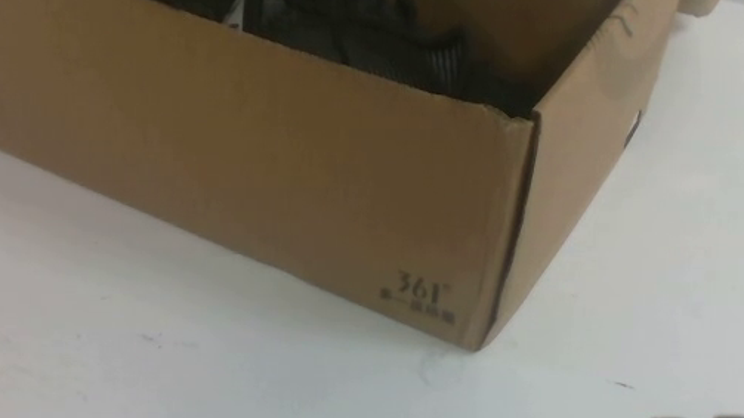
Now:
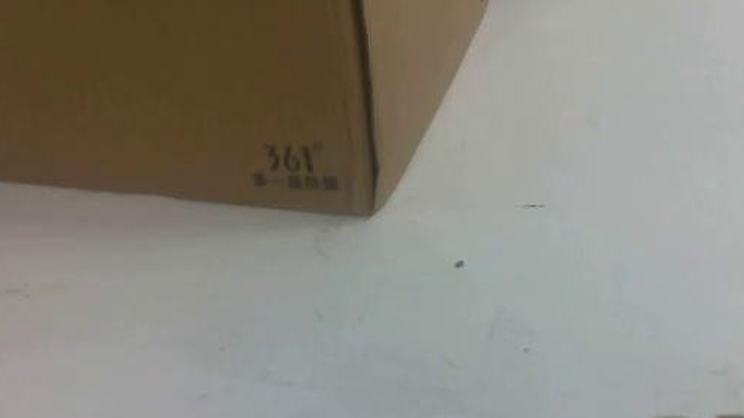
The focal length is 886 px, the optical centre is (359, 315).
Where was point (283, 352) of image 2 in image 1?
out of view
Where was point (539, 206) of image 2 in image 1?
[629, 387]
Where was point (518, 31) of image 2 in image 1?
[648, 189]
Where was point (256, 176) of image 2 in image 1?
[383, 290]
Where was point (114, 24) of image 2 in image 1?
[300, 135]
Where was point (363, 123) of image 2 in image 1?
[493, 279]
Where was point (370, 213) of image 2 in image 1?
[476, 349]
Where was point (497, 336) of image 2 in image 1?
out of view
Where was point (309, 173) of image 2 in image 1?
[432, 303]
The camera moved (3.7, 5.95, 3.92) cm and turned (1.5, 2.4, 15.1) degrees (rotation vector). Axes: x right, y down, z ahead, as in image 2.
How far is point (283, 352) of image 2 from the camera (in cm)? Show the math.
In image 1: out of view, so can't triangulate
Depth ≈ 31.7 cm
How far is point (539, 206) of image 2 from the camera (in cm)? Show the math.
In image 1: (629, 387)
Lens distortion: small
With the camera's turn undone = (629, 387) rotated by (-1.5, -2.4, -15.1) degrees = (602, 342)
Disparity in y = 342 − 206 = 136 px
Pixels from centre = 342 − 315 = 27 px
Depth = (focal length × move down − pixels from centre × move ahead) ÷ disparity = (886 × 5.95 − 27 × 3.92) ÷ 136 = (5271.7 − 105.84) ÷ 136 = 5165.86 ÷ 136 = 38.0 cm
